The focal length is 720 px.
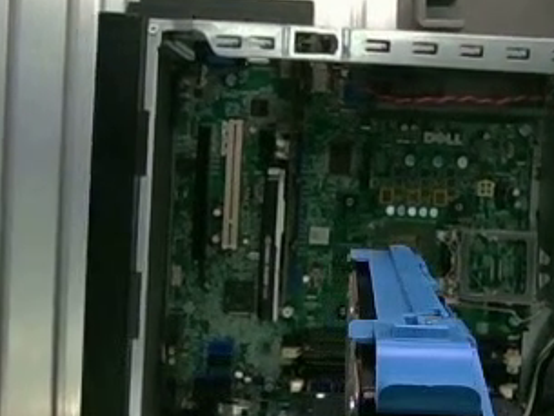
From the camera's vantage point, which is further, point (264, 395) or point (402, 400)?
point (264, 395)

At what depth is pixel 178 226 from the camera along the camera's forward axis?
497 millimetres

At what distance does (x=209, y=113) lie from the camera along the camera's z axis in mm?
491

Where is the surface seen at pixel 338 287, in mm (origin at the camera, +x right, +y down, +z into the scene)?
(43, 54, 494)

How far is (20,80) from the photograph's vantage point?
1.704ft

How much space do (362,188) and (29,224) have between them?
0.765ft

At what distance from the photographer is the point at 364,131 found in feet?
1.591

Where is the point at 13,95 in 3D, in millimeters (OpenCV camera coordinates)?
(-182, -79, 521)

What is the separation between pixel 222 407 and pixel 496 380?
18.6 centimetres

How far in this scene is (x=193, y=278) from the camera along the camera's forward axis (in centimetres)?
50.0

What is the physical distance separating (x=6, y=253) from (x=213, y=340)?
15.9cm

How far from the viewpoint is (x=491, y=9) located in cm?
48.2

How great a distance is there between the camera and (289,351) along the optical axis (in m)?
0.483

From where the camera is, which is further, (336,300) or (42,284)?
(42,284)

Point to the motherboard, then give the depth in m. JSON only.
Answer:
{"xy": [329, 202], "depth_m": 0.491}

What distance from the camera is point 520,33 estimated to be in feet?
1.582

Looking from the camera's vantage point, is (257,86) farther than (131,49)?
Yes

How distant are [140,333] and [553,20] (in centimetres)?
34.4
